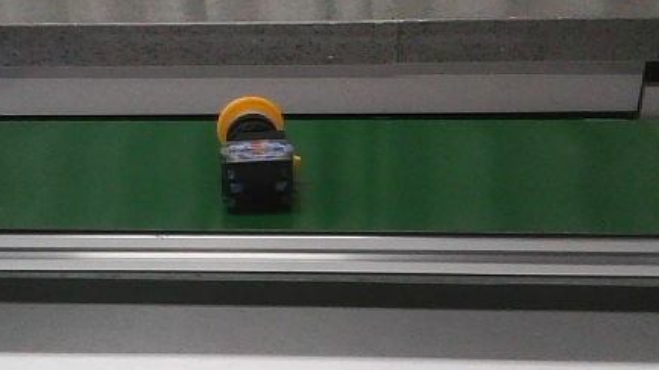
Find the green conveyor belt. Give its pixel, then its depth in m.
(38, 176), 0.419 m
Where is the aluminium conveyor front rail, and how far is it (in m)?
(38, 255), 0.369 m
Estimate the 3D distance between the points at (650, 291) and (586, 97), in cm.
30.4
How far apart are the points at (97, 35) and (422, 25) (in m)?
0.282
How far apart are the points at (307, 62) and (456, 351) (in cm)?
36.0
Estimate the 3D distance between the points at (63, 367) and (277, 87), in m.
0.383
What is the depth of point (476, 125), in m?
0.469
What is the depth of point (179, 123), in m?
0.483
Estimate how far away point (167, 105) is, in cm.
69.7
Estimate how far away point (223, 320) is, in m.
0.406
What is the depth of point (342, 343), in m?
0.387
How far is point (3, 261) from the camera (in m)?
0.372
